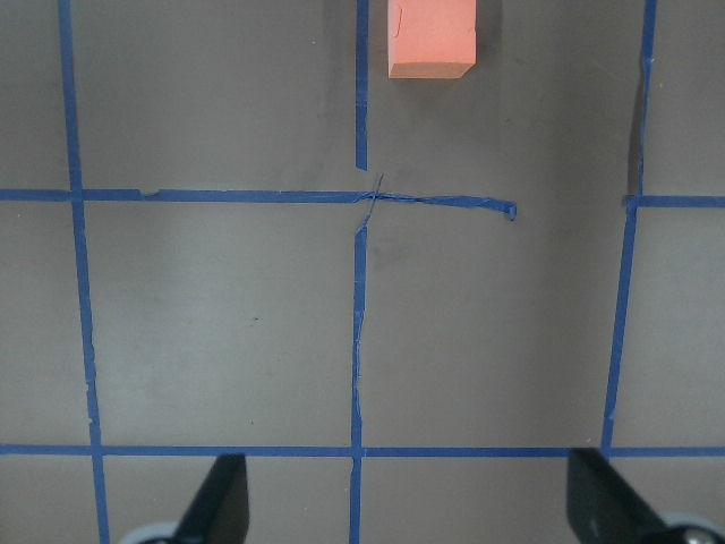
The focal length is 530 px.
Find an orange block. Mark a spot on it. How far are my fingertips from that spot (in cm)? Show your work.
Where the fingertips would meet: at (403, 463), depth ~ 16.0 cm
Orange block: at (432, 33), depth ~ 37.5 cm
Forward = object depth - fingertip depth = 37.5 - 16.0 = 21.5 cm
Right of the fingertips ~ 3.6 cm
Down from the fingertips ~ -22.9 cm
Straight-line distance = sqrt(forward**2 + right**2 + down**2) = sqrt(21.5**2 + 3.6**2 + (-22.9)**2) = 31.6 cm
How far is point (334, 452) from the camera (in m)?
0.496
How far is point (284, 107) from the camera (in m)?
0.439
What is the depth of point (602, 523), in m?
0.124
